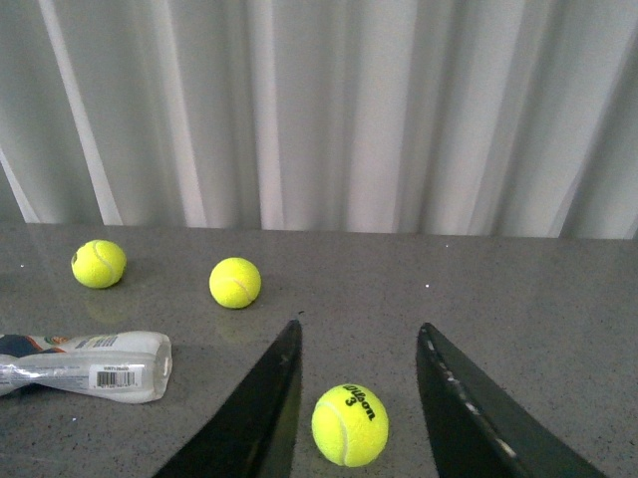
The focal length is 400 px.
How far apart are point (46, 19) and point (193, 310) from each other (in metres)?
0.448

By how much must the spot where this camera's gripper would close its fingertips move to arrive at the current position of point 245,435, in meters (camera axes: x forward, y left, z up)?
(-0.037, 0.020, -0.008)

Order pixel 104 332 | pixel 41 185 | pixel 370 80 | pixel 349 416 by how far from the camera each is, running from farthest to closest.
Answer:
pixel 41 185, pixel 370 80, pixel 104 332, pixel 349 416

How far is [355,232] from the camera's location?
0.721m

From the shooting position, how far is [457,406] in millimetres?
74

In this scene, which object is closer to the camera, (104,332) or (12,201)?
(104,332)

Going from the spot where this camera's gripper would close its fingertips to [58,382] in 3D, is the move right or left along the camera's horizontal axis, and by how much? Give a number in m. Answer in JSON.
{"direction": "left", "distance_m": 0.247}

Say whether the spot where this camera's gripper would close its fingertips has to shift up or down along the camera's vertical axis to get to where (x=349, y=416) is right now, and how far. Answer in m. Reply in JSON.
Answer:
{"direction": "down", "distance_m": 0.117}

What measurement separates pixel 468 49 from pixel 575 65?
162mm

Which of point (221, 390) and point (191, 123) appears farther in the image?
point (191, 123)

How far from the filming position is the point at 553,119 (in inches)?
24.73

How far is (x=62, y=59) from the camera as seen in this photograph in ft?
1.848

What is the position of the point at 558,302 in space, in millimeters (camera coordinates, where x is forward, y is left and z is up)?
(559, -339, -83)

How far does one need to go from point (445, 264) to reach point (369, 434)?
380mm

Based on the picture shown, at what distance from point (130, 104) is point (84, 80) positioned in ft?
0.227

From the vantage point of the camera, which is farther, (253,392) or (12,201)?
(12,201)

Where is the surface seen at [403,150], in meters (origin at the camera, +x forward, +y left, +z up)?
(0.648, -0.137, 0.152)

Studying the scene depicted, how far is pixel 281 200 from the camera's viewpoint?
2.273 feet

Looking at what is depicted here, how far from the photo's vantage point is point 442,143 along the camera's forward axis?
661 mm

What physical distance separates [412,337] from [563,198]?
41.1 centimetres

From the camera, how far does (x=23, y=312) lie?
1.708ft

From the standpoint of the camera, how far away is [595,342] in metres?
0.491

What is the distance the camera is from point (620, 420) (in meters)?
0.394

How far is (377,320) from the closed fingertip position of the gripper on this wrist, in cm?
43.0

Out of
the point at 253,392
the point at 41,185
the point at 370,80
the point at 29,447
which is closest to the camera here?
the point at 253,392

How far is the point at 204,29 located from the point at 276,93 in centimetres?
13.2

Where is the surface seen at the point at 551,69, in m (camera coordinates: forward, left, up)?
(0.593, -0.350, 0.264)
